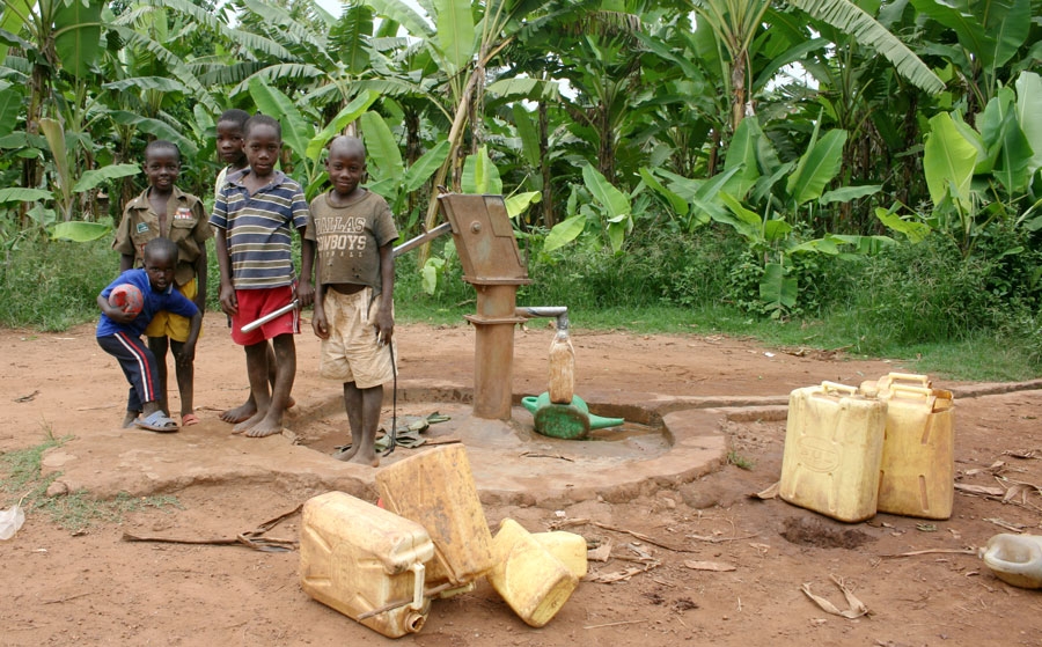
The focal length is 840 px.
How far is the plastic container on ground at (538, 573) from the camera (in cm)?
238.7
